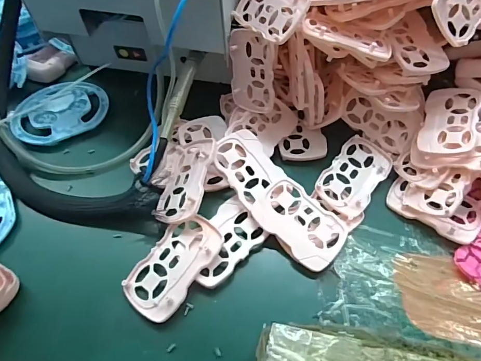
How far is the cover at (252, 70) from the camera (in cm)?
38.4
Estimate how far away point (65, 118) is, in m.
0.434
